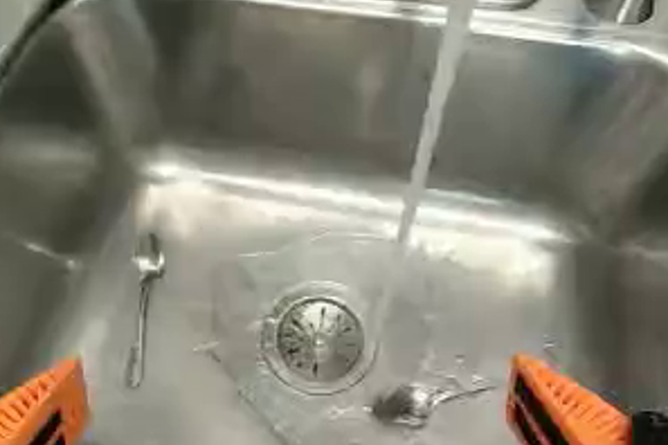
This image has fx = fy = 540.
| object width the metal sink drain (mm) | 102 |
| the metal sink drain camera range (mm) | 529 |
